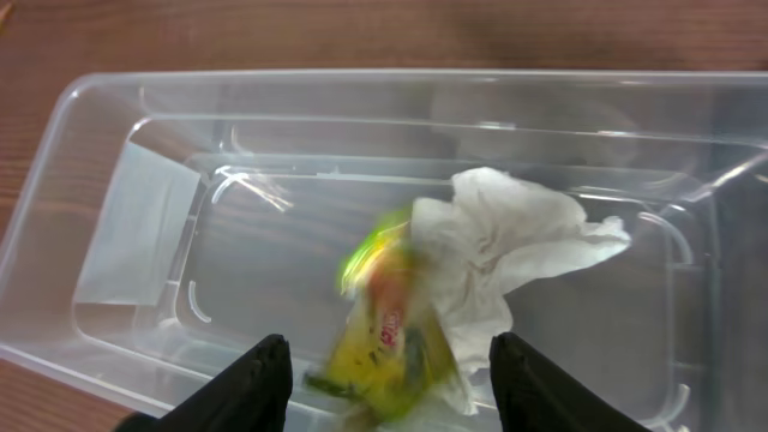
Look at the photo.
Operator: so is the white napkin near (505, 238) left of the tool tip or what
Robot: no
